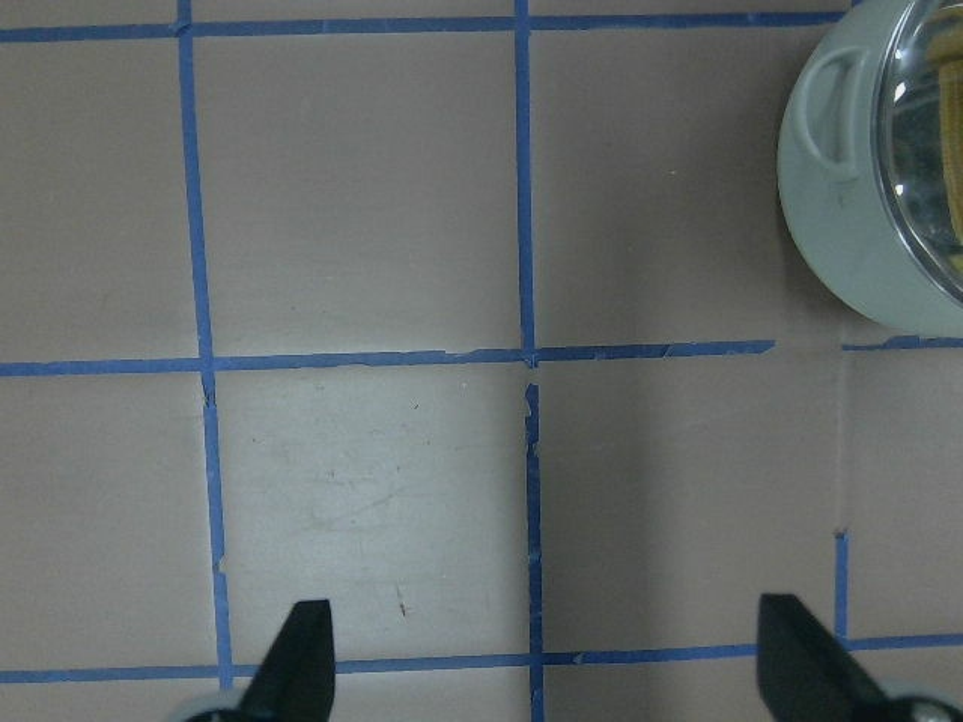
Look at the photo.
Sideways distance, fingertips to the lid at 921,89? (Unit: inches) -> 8.8 to the right
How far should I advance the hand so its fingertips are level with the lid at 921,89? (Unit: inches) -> 9.2
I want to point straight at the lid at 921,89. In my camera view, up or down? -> up
